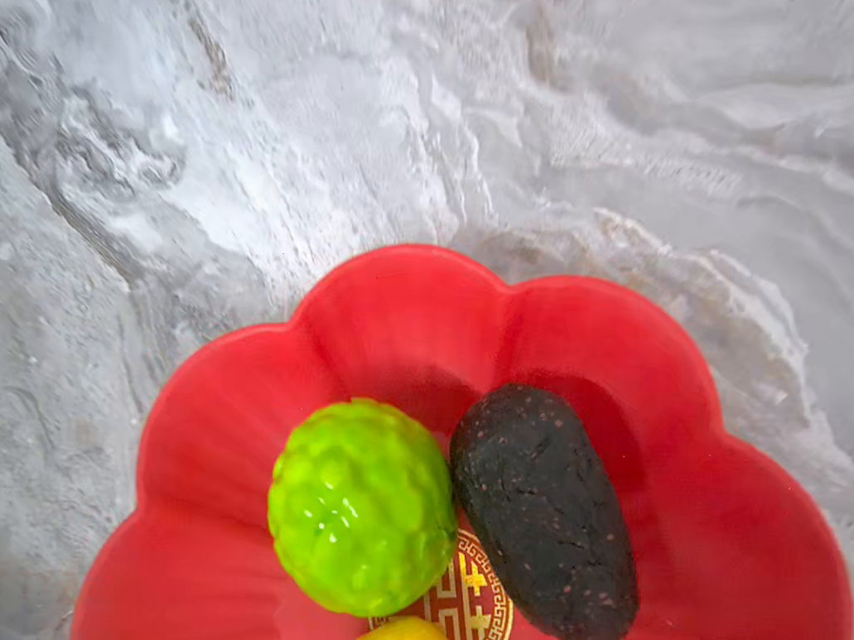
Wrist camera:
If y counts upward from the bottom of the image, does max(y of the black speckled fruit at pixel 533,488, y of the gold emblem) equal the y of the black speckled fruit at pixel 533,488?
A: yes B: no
A
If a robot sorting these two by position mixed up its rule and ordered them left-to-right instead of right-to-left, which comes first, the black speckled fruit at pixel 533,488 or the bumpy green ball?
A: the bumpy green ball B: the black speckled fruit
A
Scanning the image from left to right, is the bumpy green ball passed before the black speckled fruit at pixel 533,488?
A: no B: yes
B
